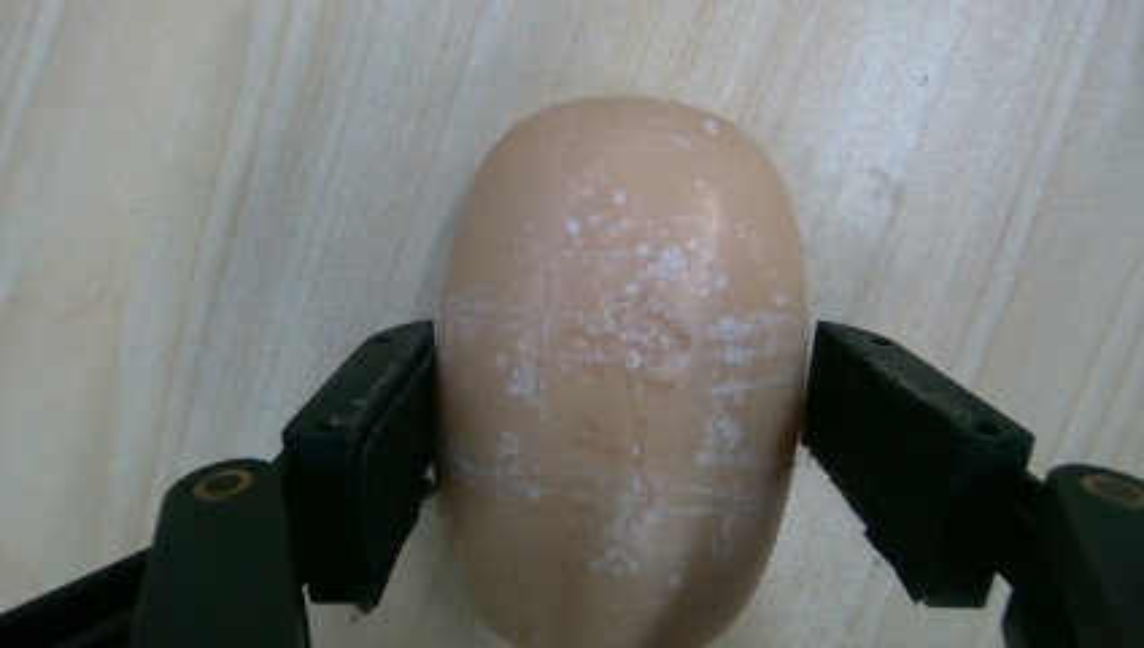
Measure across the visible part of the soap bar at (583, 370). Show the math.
True span: about 4.9 cm
Endpoints: (441, 365), (802, 380)
Apparent span = sqrt((802 - 441)^2 + (380 - 365)^2) = 361 px
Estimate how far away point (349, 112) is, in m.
0.108
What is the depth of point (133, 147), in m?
0.109
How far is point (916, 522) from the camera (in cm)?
7.0
